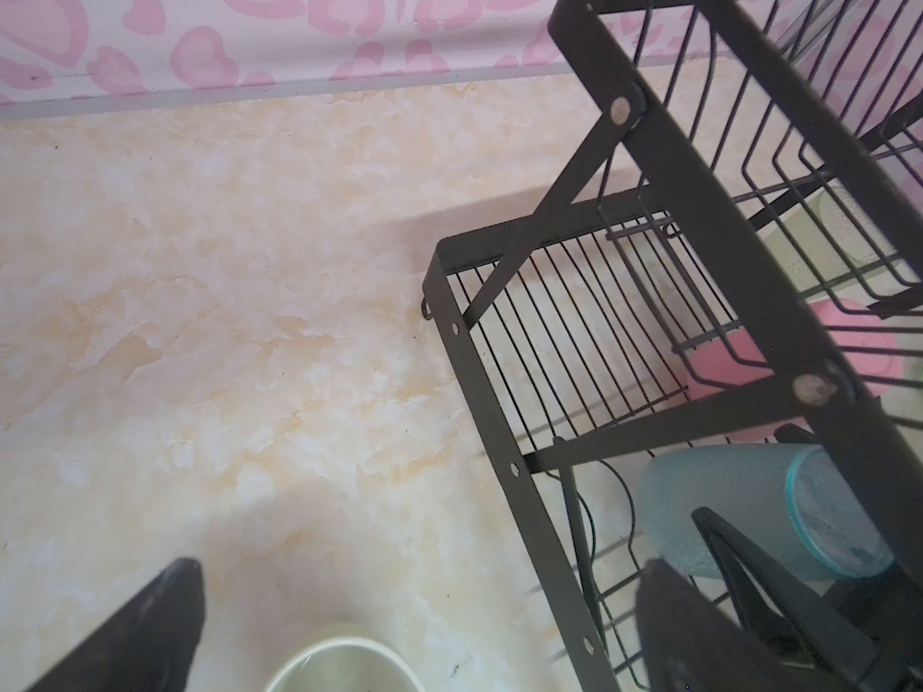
> Gripper needs to line up with the dish rack at (x=537, y=305). Right or left?
right
> versus the dish rack at (x=537, y=305), is the frosted teal tumbler at (x=777, y=488) farther or closer in camera depth?
closer
> Would a person carrying the dish rack at (x=537, y=305) over to the frosted teal tumbler at (x=777, y=488) have to move it toward the right or the left side of the photo?
right
> If the robot picked up the frosted teal tumbler at (x=777, y=488) and carried it over to the dish rack at (x=537, y=305), would it move up or down in the image?
up
